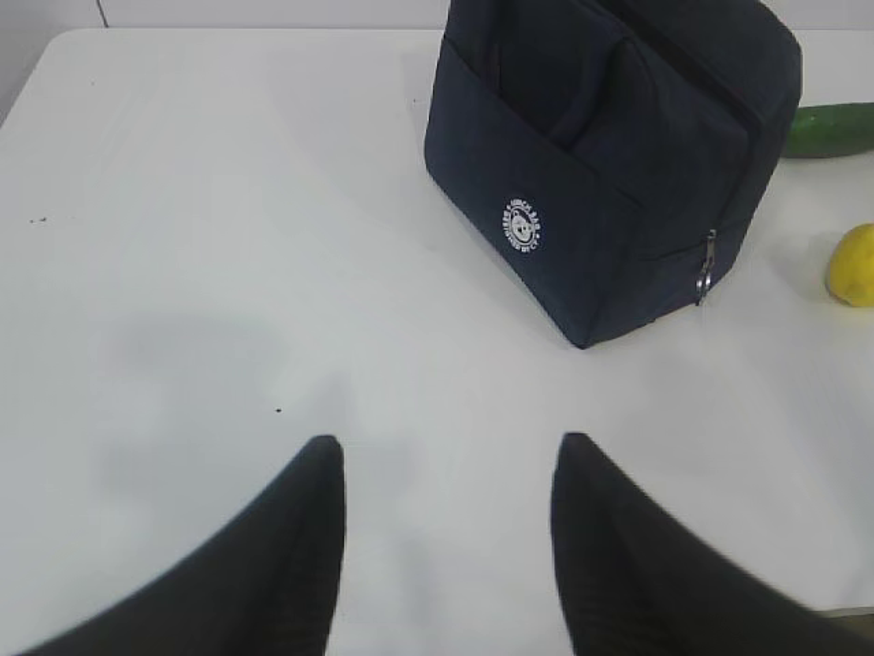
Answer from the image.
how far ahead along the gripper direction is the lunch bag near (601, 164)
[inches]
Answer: The approach-axis offset between the TCP and the lunch bag near (601, 164) is 10.6 in.
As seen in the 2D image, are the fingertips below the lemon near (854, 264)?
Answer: Yep.
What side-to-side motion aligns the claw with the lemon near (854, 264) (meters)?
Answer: Centering the tool tip on the lemon near (854, 264) calls for a sideways translation of 0.278 m to the right.
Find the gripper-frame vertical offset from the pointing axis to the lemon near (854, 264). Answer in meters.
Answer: For the arm to point straight at the lemon near (854, 264), its up/down shift in the gripper's frame is 0.063 m down.
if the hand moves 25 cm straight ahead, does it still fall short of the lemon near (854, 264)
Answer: yep
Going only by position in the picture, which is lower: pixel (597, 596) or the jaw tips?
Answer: Pixel (597, 596) is lower in the picture.
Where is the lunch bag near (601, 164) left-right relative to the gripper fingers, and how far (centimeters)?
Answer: With respect to the gripper tips, the lateral displacement of the lunch bag near (601, 164) is 8.4 cm to the right.
